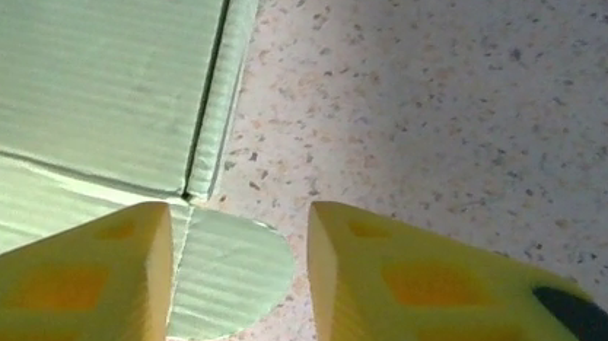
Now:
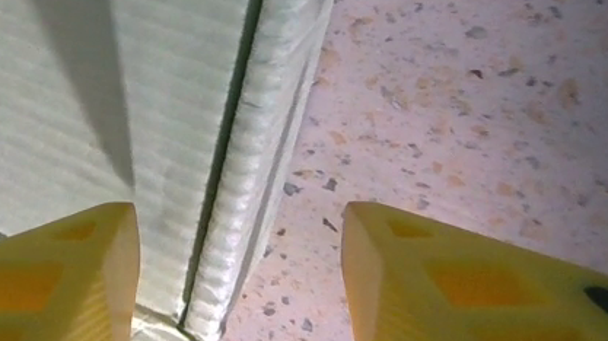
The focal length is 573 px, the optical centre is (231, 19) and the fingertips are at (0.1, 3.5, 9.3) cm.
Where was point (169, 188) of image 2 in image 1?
[178, 104]
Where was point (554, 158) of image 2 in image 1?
[374, 115]
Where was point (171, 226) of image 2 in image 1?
[179, 128]
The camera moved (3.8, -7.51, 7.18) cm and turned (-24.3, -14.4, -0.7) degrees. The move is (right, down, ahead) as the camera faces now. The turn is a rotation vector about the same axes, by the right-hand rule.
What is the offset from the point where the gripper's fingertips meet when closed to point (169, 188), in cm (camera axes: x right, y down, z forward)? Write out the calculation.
Match in image 1: (178, 104)
Lens distortion: small
Without the rotation = (178, 104) rotated by (24.3, 14.4, 0.7) degrees = (326, -145)
Parallax in y = -145 − 188 = -333 px
Pixels from centre = -145 − 19 = -164 px
Depth = (focal length × move down − pixels from centre × move ahead) ÷ parallax = (573 × (-7.51) − (-164) × 7.18) ÷ (-333) = (-4303.23 − (-1177.52)) ÷ (-333) = -3125.71 ÷ (-333) = 9.4 cm
Right of the camera = (x − centre x) × depth ÷ focal length = (169 − 231) × 9.4 ÷ 573 = -1.0 cm
Down from the camera = (y − centre y) × depth ÷ focal length = (188 − 19) × 9.4 ÷ 573 = 2.8 cm
Offset = (right, down, depth) − fingertips = (-1.0, 2.8, 9.4) − (0.1, 3.5, 9.3) = (-1.1, -0.7, 0.1) cm
If I closed now, would that point be between the fingertips? yes
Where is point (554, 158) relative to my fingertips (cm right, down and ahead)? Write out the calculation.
Match in image 1: (374, 115)
Lens distortion: small
Without the rotation = (374, 115) rotated by (24.3, 14.4, 0.7) degrees = (548, -134)
Parallax in y = -134 − 158 = -292 px
Pixels from centre = -134 − 19 = -153 px
Depth = (focal length × move down − pixels from centre × move ahead) ÷ parallax = (573 × (-7.51) − (-153) × 7.18) ÷ (-292) = (-4303.23 − (-1098.54)) ÷ (-292) = -3204.69 ÷ (-292) = 11.0 cm
Right of the camera = (x − centre x) × depth ÷ focal length = (554 − 231) × 11.0 ÷ 573 = 6.2 cm
Down from the camera = (y − centre y) × depth ÷ focal length = (158 − 19) × 11.0 ÷ 573 = 2.7 cm
Offset = (right, down, depth) − fingertips = (6.2, 2.7, 11.0) − (0.1, 3.5, 9.3) = (6.1, -0.8, 1.7) cm
If I closed now, would that point be between the fingertips? no
